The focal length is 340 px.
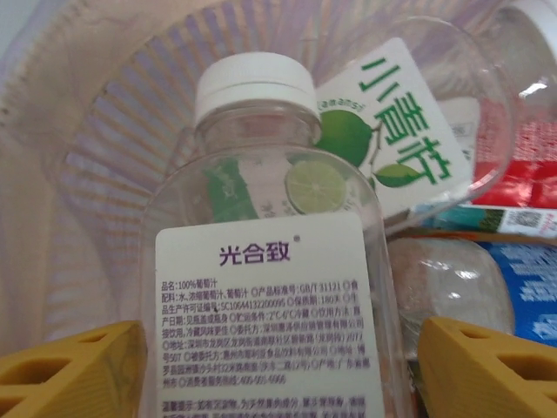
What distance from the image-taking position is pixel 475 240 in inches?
5.79

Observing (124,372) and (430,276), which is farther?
(430,276)

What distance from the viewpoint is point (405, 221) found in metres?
0.143

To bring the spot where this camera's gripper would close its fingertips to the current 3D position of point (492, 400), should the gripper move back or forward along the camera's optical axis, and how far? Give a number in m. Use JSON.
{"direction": "back", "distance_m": 0.030}

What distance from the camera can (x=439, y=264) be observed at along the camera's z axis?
0.445ft

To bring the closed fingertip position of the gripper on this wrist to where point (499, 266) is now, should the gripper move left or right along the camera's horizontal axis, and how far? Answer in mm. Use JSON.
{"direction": "right", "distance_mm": 87}

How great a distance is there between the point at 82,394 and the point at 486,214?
0.502 feet

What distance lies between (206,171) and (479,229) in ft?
0.403

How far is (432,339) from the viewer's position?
8.5 centimetres

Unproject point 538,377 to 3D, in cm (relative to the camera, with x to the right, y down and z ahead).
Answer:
(5.4, 3.5, 7.0)

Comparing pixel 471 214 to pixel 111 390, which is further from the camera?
pixel 471 214

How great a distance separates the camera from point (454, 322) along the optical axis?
85mm

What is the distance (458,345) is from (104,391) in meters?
0.078

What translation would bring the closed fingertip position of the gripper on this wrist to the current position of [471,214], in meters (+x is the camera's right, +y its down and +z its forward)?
(0.082, -0.033, 0.052)

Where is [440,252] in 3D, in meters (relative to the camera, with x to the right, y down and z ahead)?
(0.067, 0.018, 0.137)

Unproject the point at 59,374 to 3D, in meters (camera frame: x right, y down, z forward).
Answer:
(-0.041, 0.032, 0.065)

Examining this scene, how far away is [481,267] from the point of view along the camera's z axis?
0.438 ft

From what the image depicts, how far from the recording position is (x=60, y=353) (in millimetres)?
73

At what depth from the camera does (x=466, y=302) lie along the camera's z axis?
132mm

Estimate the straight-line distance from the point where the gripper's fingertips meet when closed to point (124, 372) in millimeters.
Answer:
40

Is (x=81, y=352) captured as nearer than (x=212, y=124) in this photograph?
Yes

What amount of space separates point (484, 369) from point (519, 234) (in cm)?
10.6

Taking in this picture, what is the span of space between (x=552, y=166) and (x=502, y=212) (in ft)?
0.079

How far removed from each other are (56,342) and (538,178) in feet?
0.550

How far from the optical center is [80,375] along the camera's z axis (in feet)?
0.216

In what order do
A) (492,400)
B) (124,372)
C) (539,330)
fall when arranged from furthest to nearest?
(539,330), (124,372), (492,400)

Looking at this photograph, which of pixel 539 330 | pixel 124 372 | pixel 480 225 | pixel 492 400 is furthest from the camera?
pixel 480 225
